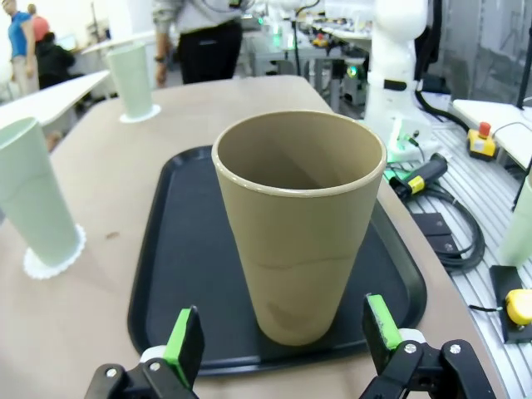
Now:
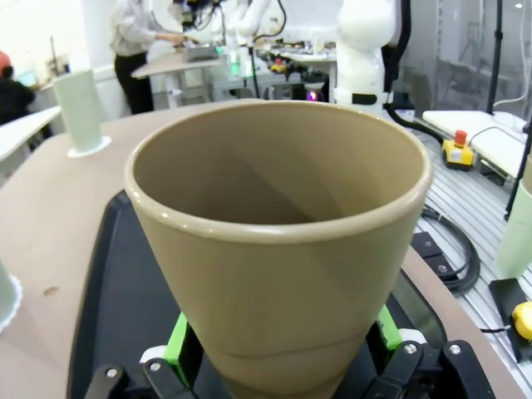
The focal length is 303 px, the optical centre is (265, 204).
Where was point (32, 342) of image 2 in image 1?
[96, 275]
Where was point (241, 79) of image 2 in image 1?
[282, 51]
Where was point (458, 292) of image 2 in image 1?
[460, 270]
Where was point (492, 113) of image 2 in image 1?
[522, 108]
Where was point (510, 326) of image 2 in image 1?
[502, 308]
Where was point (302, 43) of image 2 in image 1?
[344, 20]
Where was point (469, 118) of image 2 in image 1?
[496, 111]
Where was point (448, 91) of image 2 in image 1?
[487, 79]
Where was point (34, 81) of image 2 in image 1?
[74, 45]
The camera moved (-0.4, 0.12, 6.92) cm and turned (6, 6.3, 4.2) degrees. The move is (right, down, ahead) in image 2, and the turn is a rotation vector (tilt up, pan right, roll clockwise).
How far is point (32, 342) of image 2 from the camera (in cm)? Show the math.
Same point in image 1: (96, 275)
Lens distortion: too large to triangulate
Depth by eye ≈ 18.3 cm
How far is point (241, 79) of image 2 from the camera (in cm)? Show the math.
Same point in image 1: (282, 51)
Lens distortion: too large to triangulate
Depth by eye ≈ 196.2 cm
